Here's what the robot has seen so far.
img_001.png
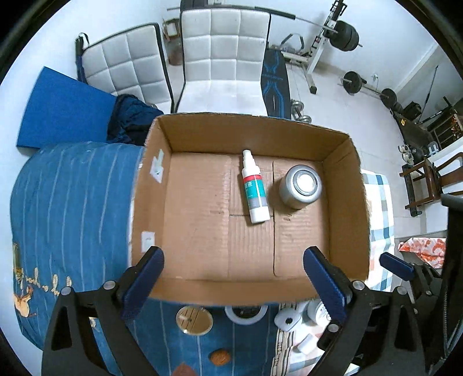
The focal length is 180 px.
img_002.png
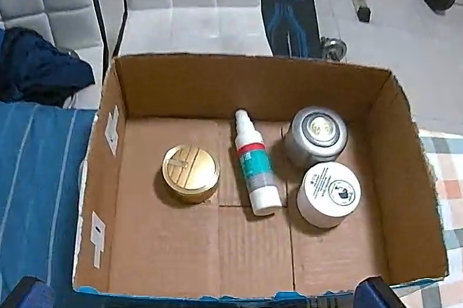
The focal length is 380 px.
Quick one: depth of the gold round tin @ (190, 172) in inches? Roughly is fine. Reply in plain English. 17 in.
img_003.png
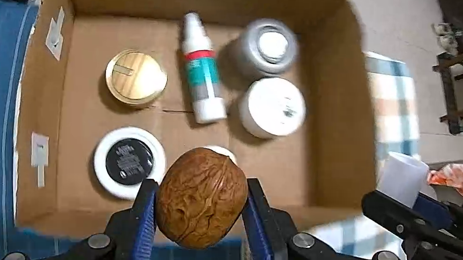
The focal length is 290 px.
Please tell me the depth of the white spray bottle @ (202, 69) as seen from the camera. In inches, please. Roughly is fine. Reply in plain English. Looks like 13 in.
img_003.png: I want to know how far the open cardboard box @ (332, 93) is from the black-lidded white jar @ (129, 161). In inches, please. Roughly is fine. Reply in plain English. Looks like 10 in.
